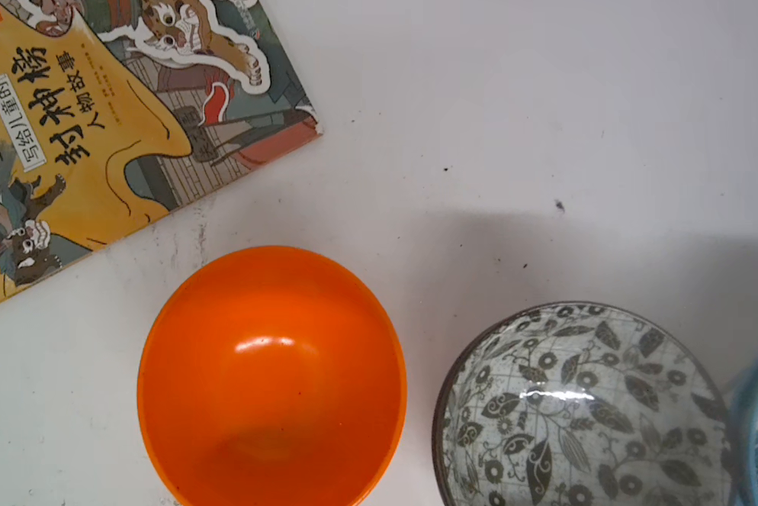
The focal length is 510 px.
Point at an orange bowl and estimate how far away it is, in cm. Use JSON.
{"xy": [270, 385], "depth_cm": 26.4}
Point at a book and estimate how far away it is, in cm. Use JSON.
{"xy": [81, 90], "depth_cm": 30.8}
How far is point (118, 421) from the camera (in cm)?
28.7
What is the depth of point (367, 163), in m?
0.31
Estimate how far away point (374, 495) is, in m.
0.28
